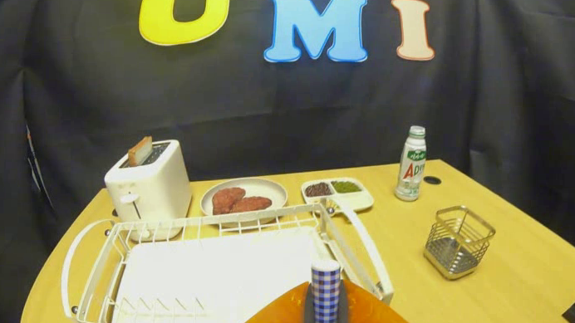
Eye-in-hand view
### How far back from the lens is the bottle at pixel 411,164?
22.7in

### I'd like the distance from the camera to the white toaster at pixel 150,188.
17.0in

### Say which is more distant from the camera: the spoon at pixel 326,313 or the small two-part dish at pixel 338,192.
The small two-part dish

